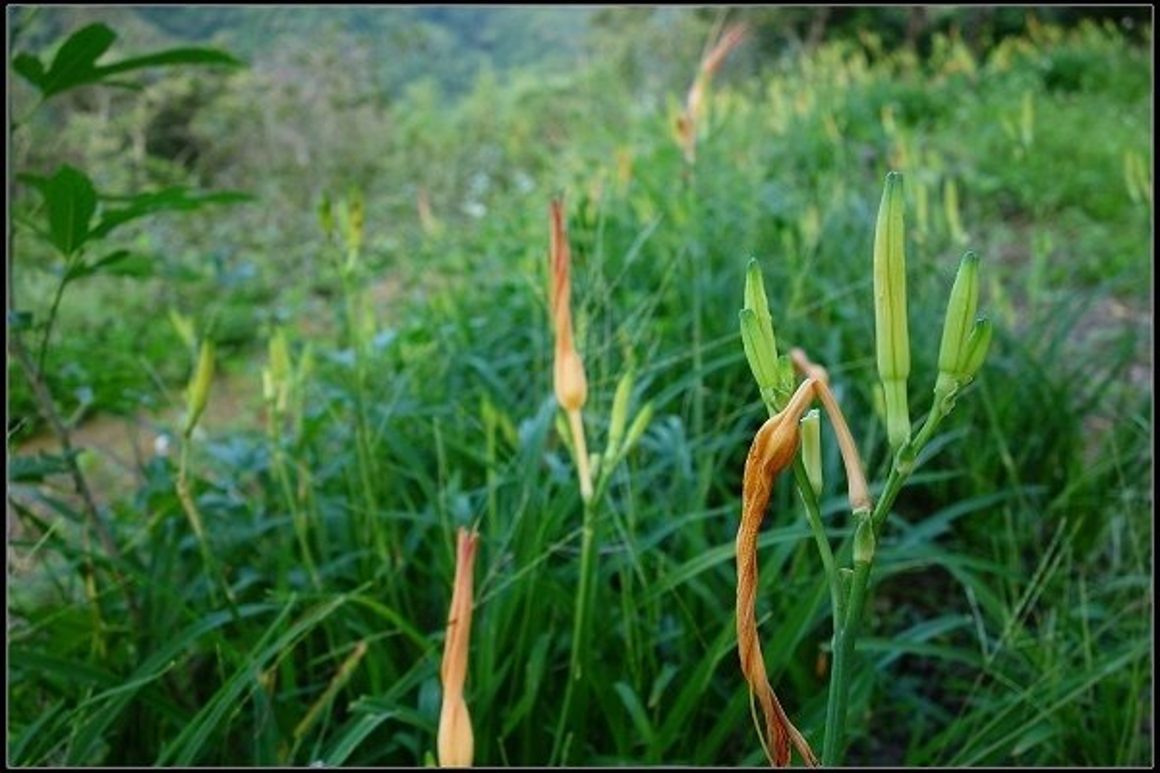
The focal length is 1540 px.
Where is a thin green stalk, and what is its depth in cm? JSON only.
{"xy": [861, 594], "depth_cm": 47.0}
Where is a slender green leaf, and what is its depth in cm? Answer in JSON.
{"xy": [171, 60], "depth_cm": 93.0}
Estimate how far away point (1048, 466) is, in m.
1.393
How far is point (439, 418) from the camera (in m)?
1.216
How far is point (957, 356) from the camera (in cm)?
48.9
